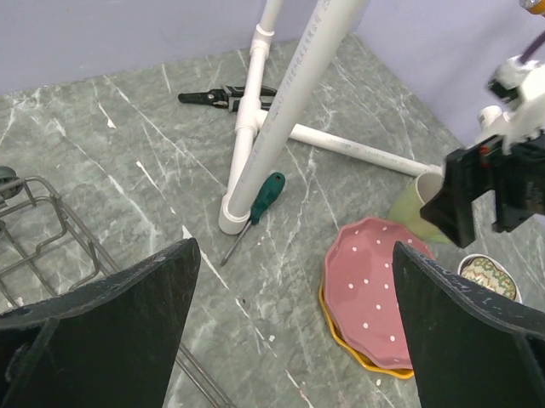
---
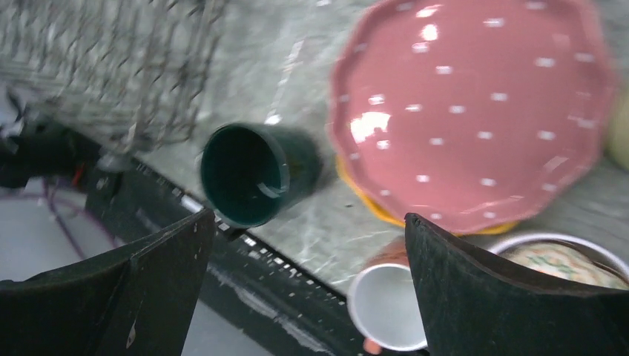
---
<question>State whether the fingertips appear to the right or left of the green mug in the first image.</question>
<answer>left</answer>
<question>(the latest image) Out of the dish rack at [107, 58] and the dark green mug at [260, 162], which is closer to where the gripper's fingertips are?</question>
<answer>the dark green mug</answer>
